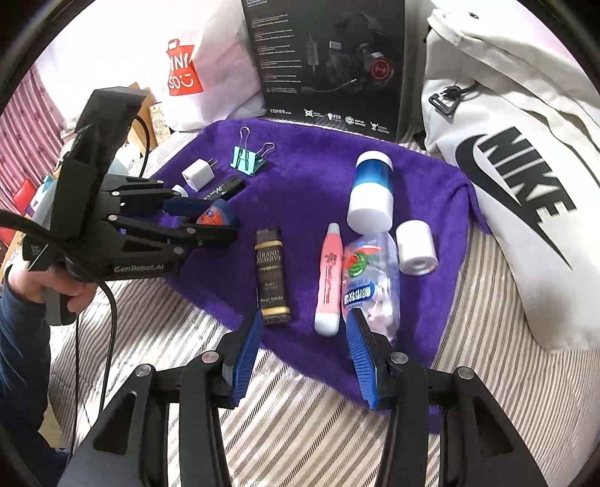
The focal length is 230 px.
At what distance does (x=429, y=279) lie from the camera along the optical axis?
14.5 cm

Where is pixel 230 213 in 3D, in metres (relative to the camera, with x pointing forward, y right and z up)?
(0.196, -0.067, 0.037)

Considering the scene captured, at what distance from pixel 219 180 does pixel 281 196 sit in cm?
9.0

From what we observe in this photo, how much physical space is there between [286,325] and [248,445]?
97 millimetres

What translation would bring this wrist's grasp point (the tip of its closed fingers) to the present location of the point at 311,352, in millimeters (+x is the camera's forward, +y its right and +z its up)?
(-10, 2, -17)

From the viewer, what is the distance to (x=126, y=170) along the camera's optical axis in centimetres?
54.6

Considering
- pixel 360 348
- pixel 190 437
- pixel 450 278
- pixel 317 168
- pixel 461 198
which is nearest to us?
pixel 190 437

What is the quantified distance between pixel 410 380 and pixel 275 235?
14.8 centimetres

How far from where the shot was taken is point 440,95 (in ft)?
0.54

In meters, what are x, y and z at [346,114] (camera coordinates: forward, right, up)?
(0.260, 0.054, 0.184)

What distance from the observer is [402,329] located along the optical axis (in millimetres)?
141

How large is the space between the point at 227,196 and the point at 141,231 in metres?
0.11

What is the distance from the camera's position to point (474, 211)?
0.17 meters

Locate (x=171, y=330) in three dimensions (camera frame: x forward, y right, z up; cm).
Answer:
(16.8, -11.6, -6.6)

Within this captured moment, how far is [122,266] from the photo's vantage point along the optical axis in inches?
4.03

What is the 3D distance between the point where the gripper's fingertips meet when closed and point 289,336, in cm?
3.4

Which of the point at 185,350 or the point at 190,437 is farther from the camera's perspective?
the point at 185,350

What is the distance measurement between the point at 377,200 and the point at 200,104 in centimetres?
31.7

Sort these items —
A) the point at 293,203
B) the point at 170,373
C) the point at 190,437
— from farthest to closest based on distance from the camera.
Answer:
the point at 293,203, the point at 170,373, the point at 190,437

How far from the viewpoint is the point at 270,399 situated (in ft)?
0.44

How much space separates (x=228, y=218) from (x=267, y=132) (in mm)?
138

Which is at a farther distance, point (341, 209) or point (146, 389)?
point (341, 209)

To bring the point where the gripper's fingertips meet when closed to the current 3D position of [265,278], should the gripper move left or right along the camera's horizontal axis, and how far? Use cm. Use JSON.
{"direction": "left", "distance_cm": 3.0}

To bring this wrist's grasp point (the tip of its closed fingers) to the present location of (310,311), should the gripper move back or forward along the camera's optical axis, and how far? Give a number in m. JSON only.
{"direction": "forward", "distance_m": 0.031}

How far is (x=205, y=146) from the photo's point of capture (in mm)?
273

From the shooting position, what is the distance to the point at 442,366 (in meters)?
0.13

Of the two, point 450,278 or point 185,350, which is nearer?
point 450,278
